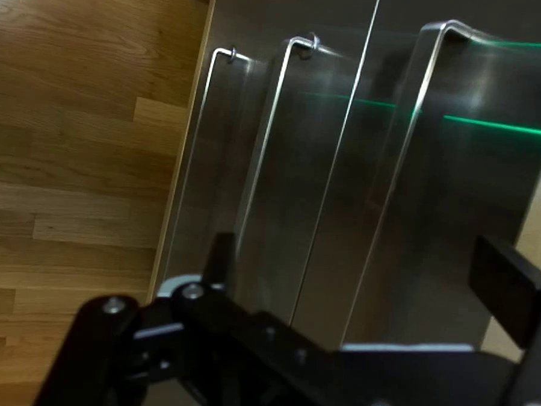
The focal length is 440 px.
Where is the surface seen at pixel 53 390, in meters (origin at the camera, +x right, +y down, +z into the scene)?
(-0.040, 0.035, 0.082)

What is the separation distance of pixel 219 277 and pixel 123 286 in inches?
38.24

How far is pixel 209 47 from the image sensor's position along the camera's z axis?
72.0 cm

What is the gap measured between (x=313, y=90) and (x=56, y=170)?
2.203 feet

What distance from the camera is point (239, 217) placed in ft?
1.672

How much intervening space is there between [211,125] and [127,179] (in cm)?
38.5

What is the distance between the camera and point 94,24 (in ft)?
2.866

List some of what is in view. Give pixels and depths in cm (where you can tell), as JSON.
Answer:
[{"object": "topmost drawer", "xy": [470, 207]}, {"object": "lowest handle", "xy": [204, 94], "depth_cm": 66.4}, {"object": "wood floor", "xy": [12, 182], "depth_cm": 87.8}]

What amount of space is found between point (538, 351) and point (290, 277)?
0.356 meters

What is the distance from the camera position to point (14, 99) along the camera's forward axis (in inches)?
33.26

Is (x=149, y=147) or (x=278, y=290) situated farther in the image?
(x=149, y=147)

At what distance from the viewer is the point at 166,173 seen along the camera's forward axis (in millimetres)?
1006

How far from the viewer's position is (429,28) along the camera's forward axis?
0.308 m

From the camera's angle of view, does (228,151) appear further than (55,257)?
No

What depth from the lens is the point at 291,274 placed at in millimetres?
437

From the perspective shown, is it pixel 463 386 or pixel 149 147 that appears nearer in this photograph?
pixel 463 386

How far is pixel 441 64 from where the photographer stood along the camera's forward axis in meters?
0.310

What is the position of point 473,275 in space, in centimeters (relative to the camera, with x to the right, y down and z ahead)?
(7.4, 2.6, 16.1)
